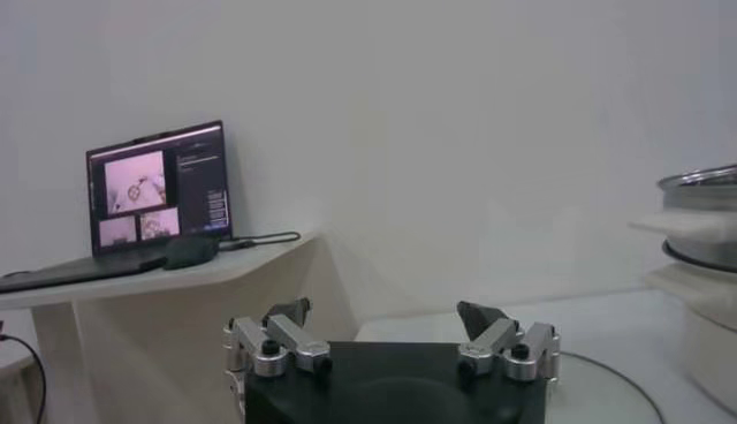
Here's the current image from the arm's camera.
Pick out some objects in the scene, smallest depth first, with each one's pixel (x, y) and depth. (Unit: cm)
- white pot: [708, 349], 37.0 cm
- white shelf: [227, 266], 49.2 cm
- black computer mouse: [183, 251], 52.2 cm
- black laptop: [145, 192], 82.2 cm

